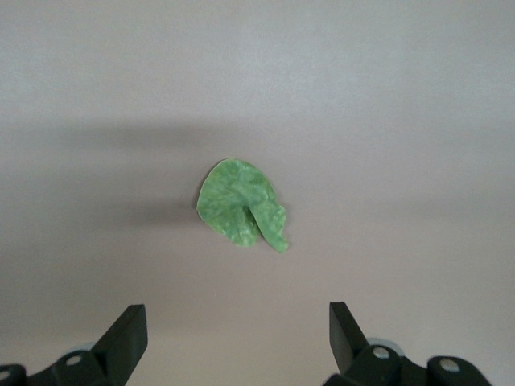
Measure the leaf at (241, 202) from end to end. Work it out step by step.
Actual size ≈ 11.8 cm
Endpoints: (206, 179), (282, 230)
Apparent size = √((282 - 206)² + (230 - 179)²) = 92 px
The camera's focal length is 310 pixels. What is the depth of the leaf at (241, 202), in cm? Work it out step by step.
Depth = focal length · actual size / apparent size = 310 · 11.8 / 92 = 39.8 cm
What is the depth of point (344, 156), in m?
0.39
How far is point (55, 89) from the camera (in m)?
0.35
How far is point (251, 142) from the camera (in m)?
0.38
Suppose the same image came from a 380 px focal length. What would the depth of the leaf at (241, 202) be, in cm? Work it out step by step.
Depth = focal length · actual size / apparent size = 380 · 11.8 / 92 = 48.7 cm
